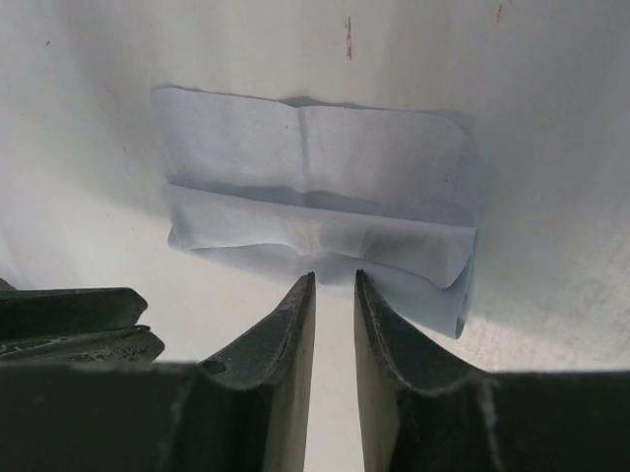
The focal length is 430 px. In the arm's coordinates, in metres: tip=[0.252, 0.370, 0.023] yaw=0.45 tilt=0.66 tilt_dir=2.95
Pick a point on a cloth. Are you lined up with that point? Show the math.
Cloth: at (327, 191)
Going straight down, the gripper lands at: (345, 272)
Offset right in the picture ≈ -0.009 m
Offset up in the picture ≈ 0.030 m
Picture right, in the arm's axes = (cos(yaw), sin(yaw)) = (cos(0.45), sin(0.45)) = (0.900, 0.435)
Picture up, in the arm's axes = (-sin(yaw), cos(yaw)) = (-0.435, 0.900)
Move = offset right × picture right + offset up × picture up = -0.009 × (0.900, 0.435) + 0.030 × (-0.435, 0.900) = (-0.021, 0.023) m
Target = tip + move = (0.252, 0.370) + (-0.021, 0.023) = (0.231, 0.393) m
Length of the move = √((-0.021)² + 0.023²) = 0.031 m
Lined up (within 0.02 m)? 0.031 ≥ 0.02, so no
